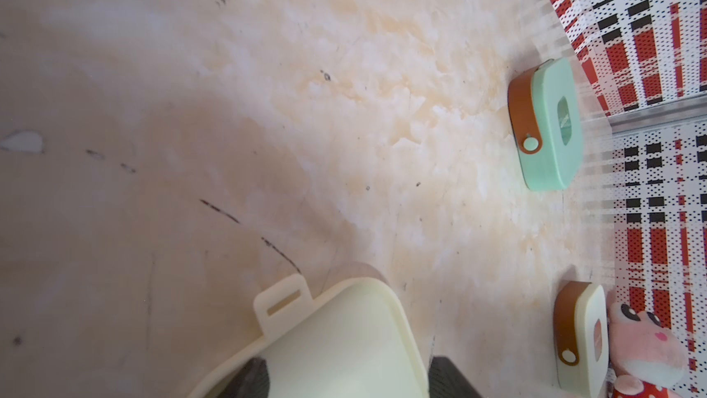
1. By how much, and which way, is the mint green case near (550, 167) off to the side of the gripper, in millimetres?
right by 180
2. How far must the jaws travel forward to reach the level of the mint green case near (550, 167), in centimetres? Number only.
17.5
